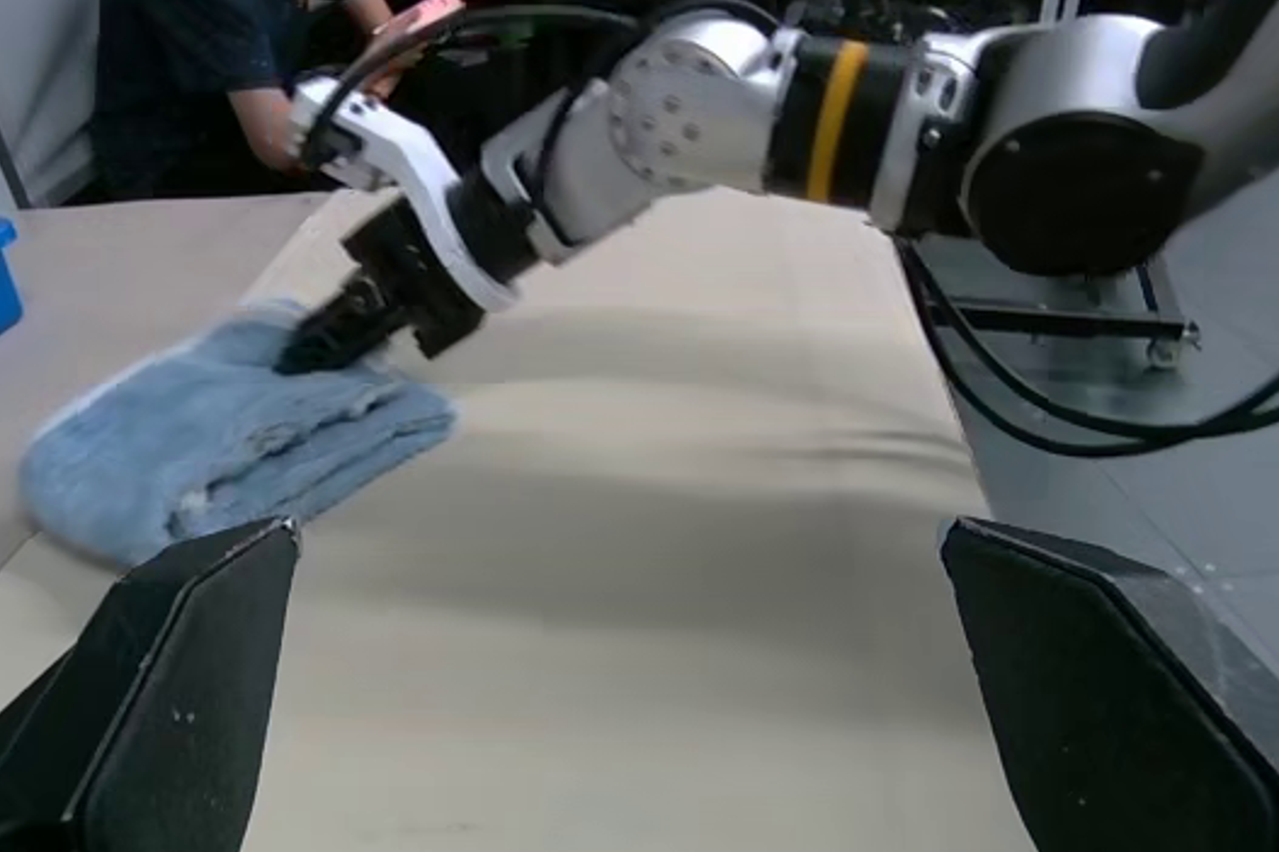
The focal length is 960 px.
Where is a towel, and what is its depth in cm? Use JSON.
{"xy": [200, 440], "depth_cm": 39.2}
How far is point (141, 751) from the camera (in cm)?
6.5
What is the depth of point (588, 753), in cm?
27.9
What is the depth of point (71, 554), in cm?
38.8
